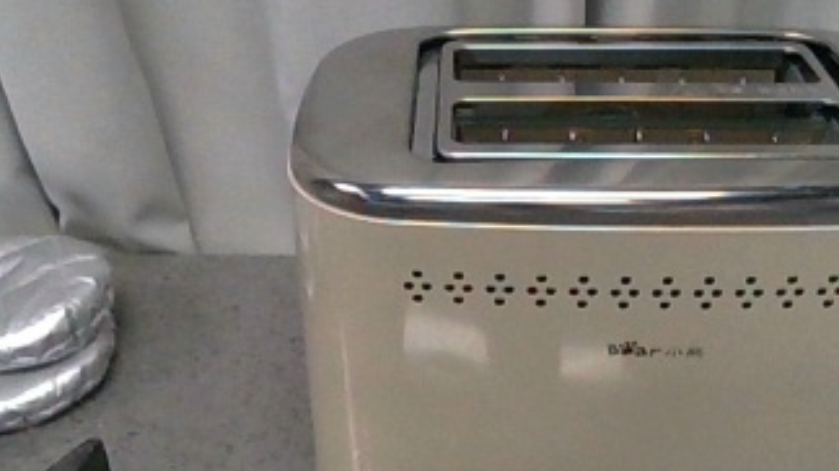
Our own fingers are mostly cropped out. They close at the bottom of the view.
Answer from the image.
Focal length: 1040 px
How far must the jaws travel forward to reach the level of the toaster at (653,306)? The approach-axis offset between the TCP and the toaster at (653,306) is 8.0in.
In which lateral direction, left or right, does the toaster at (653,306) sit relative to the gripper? To grasp the toaster at (653,306), the jaws have to slide right.
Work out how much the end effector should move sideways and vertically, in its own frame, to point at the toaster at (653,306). Aligning the claw with the toaster at (653,306) in the end effector's frame takes 2.5in to the right and 4.6in down.
